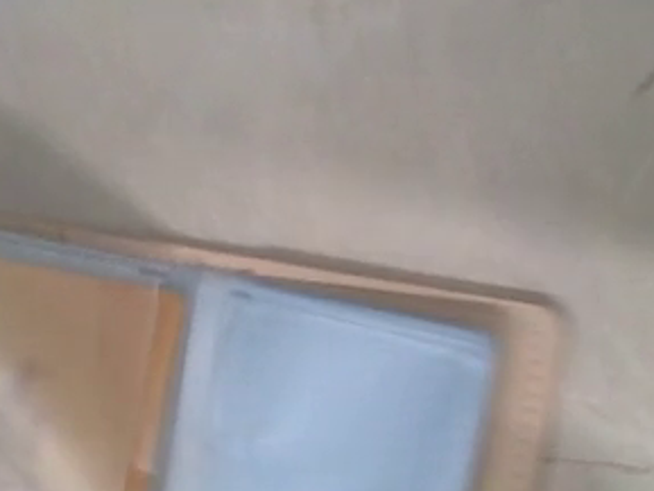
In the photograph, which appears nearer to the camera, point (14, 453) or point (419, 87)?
point (419, 87)

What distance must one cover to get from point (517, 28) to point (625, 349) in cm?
5.8

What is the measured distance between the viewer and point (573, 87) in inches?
6.11

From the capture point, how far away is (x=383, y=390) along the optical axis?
0.164 meters

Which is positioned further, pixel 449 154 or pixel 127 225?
pixel 127 225

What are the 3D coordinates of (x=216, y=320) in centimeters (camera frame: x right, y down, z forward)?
(-2.2, 1.5, 17.1)

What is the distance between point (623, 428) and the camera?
6.13 inches

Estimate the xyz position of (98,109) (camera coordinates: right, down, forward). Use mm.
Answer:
(-47, -28, 184)

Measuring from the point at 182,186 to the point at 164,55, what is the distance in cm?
2.6

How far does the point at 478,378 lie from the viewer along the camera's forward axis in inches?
6.39

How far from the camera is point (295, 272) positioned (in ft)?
0.568

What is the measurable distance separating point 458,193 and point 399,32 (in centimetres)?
3.1

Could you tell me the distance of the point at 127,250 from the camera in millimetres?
184

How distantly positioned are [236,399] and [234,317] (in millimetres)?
16

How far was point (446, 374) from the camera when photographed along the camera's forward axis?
163 mm

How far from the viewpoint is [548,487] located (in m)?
0.160

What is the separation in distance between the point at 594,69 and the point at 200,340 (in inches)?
3.37

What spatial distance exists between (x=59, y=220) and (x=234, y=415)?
5.8 centimetres

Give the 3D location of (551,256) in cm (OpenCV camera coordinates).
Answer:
(3.9, 0.2, 15.8)

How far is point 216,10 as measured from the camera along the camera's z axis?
17.4 cm

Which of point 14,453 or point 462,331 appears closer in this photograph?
point 462,331
